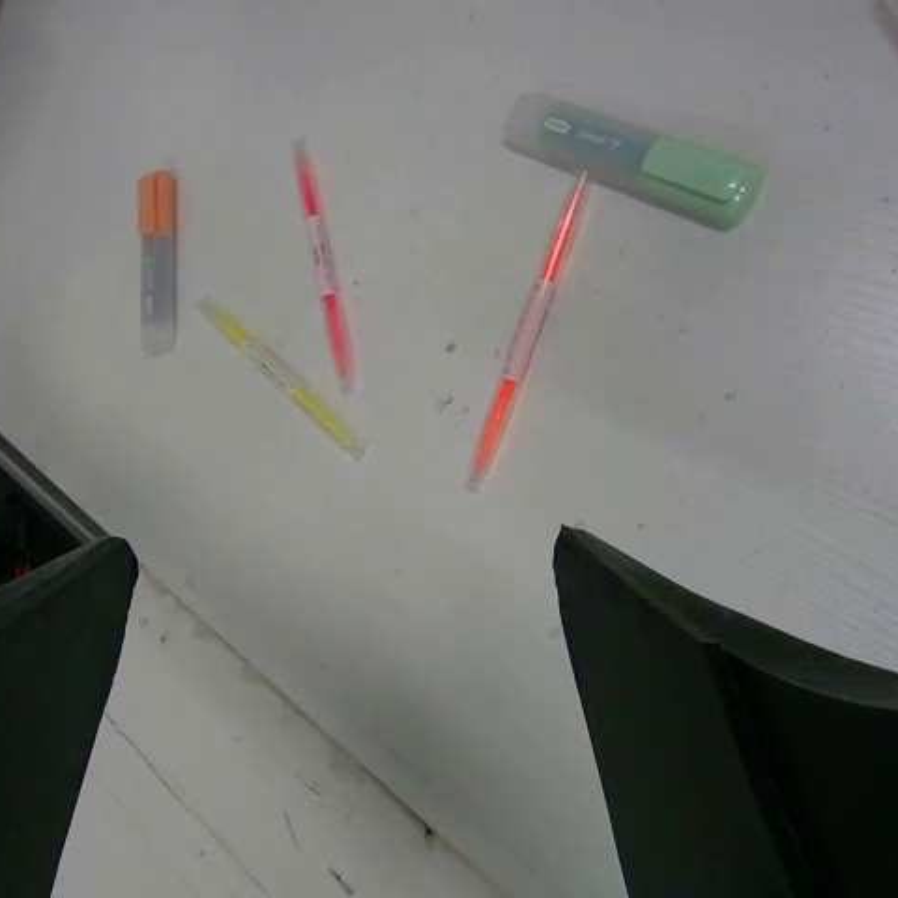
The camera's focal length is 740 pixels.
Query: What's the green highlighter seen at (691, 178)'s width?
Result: 1 inch
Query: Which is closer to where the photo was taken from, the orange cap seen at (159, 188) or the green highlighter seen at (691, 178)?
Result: The green highlighter sits closer.
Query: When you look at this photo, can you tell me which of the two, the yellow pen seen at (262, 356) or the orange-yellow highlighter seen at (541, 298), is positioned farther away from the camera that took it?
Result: That would be the yellow pen.
